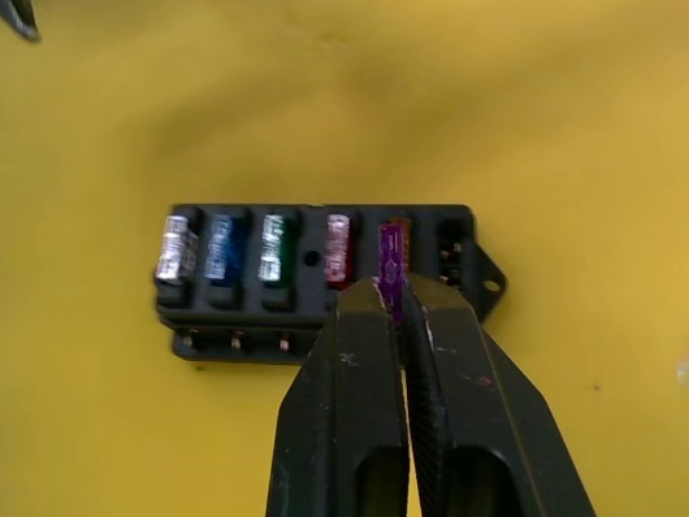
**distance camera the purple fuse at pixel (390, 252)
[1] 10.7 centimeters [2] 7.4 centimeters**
1

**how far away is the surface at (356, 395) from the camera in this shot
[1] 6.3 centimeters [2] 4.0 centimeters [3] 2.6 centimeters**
1

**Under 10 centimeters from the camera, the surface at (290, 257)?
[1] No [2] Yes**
1

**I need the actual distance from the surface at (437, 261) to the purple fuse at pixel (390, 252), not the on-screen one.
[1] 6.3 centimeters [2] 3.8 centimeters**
2

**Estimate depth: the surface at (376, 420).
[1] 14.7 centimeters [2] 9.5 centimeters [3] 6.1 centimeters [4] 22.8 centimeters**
3

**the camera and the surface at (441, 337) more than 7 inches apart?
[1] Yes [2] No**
2

